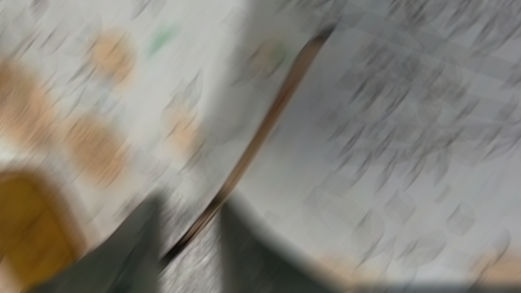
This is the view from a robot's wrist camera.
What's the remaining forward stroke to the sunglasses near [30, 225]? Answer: Around 3.7 cm.
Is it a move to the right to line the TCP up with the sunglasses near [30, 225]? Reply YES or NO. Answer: NO.
